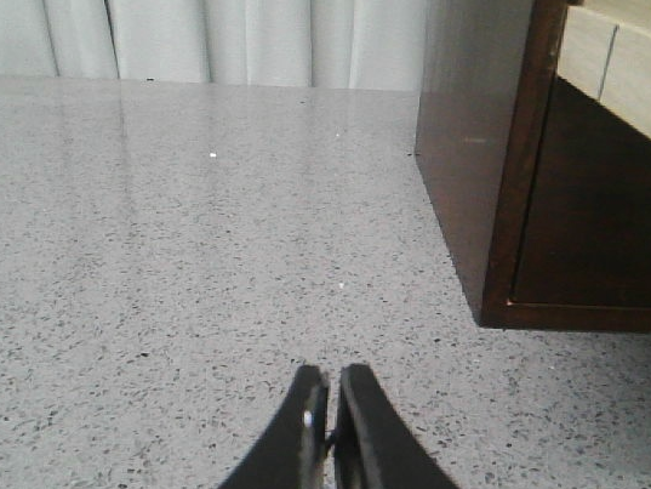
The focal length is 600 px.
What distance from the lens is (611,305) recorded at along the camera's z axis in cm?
26.7

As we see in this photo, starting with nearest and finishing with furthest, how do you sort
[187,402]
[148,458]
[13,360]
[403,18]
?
[148,458], [187,402], [13,360], [403,18]

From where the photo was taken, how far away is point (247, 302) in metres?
0.291

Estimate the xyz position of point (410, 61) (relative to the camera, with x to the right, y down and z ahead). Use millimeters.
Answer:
(101, -217, 707)

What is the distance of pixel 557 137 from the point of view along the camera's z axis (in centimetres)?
23.4

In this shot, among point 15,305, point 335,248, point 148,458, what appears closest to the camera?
point 148,458

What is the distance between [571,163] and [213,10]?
1.809ft

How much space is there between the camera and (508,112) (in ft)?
0.780

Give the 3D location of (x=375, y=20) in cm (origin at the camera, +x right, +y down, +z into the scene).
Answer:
(5.7, -25.7, 68.3)

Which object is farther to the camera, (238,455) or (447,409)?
(447,409)

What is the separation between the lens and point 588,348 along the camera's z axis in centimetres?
26.4

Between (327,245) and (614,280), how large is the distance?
15.3 centimetres

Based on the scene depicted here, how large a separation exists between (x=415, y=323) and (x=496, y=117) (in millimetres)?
100

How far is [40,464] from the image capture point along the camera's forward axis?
0.201 m

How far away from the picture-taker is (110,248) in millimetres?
338

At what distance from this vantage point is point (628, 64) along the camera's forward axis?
0.560 feet

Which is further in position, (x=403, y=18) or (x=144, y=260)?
(x=403, y=18)

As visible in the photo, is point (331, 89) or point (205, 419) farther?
point (331, 89)

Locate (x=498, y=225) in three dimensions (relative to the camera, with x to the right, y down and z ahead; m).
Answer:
(0.074, -0.008, 0.253)

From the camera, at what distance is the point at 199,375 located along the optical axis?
243 mm

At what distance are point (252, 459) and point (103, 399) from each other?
0.553 ft

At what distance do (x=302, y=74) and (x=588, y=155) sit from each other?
0.521m

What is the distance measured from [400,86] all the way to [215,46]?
22.5 cm
